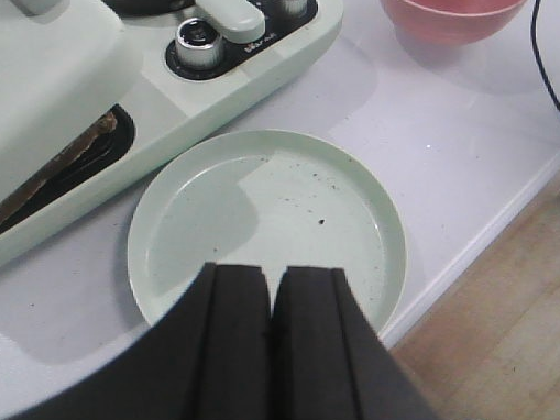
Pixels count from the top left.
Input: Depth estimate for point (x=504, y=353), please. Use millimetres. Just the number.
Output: 1142
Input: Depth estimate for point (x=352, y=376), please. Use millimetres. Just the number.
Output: 80
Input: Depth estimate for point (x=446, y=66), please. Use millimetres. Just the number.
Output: 477
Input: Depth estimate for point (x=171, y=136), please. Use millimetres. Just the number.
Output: 357
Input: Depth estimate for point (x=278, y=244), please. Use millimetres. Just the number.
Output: 375
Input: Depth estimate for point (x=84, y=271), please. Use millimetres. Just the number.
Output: 361
